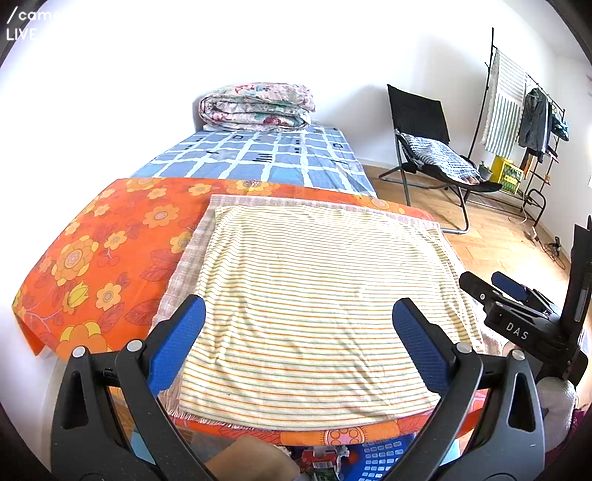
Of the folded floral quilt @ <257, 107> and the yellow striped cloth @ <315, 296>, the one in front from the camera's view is the yellow striped cloth.
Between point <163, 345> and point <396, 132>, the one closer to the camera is point <163, 345>.
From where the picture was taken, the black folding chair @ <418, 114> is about 1386 mm away.
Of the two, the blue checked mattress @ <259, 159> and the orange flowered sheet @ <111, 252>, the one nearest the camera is the orange flowered sheet.
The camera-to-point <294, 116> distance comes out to 1297 mm.
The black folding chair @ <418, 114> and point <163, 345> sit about 1893 mm from each other.
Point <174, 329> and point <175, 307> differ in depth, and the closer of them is point <174, 329>.
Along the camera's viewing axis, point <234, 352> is 273 mm out.
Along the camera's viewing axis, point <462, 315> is 353 mm out.
